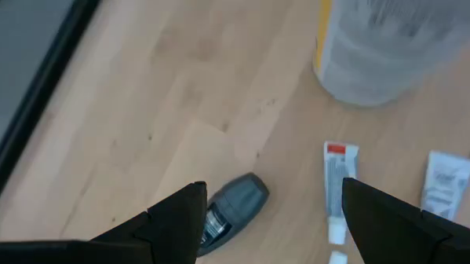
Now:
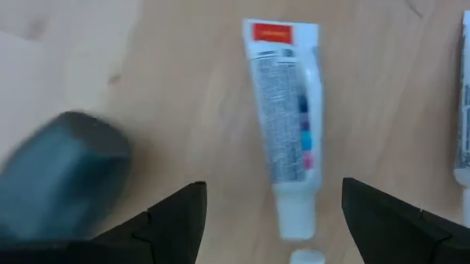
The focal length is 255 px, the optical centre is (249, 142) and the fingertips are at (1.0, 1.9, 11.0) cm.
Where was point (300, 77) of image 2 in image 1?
[347, 172]
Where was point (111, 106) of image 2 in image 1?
[255, 165]
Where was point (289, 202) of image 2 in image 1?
[334, 226]
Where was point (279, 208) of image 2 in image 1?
[329, 228]
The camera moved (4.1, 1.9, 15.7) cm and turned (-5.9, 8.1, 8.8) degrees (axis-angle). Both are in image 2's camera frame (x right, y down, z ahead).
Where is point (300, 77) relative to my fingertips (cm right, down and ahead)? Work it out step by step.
Match in image 1: (347, 172)
Lens distortion: small
Corrected for the turn = (347, 172) rotated by (5.9, -8.1, -8.8) degrees = (309, 133)
Parallax in y = 133 − 77 = 56 px
Pixels from centre = 133 − 142 = -9 px
Depth = (focal length × move down − pixels from centre × move ahead) / parallax = (255 × 1.9 − (-9) × 15.7) / 56 = (484.5 − (-141.3)) / 56 = 625.8 / 56 = 11.2 cm
Right of the camera = (x − centre x) × depth / focal length = (300 − 249) × 11.2 / 255 = 2.2 cm
Down from the camera = (y − centre y) × depth / focal length = (77 − 142) × 11.2 / 255 = -2.9 cm
From the fingertips = (right, down, depth) − fingertips = (2.2, -2.9, 11.2) − (1.0, 1.9, 11.0) = (1.2, -4.8, 0.2) cm
Is that point where the fingertips would close? no
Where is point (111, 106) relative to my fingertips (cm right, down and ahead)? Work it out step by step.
Match in image 1: (255, 165)
Lens distortion: small
Corrected for the turn = (255, 165) rotated by (5.9, -8.1, -8.8) degrees = (220, 140)
Parallax in x = 220 − 111 = 109 px
Pixels from centre = 220 − 249 = -29 px
Depth = (focal length × move right − pixels from centre × move ahead) / parallax = (255 × 4.1 − (-29) × 15.7) / 109 = (1045.5 − (-455.3)) / 109 = 1500.8 / 109 = 13.8 cm
Right of the camera = (x − centre x) × depth / focal length = (111 − 249) × 13.8 / 255 = -7.5 cm
Down from the camera = (y − centre y) × depth / focal length = (106 − 142) × 13.8 / 255 = -1.9 cm
From the fingertips = (right, down, depth) − fingertips = (-7.5, -1.9, 13.8) − (1.0, 1.9, 11.0) = (-8.5, -3.8, 2.8) cm
Is that point where the fingertips would close? no
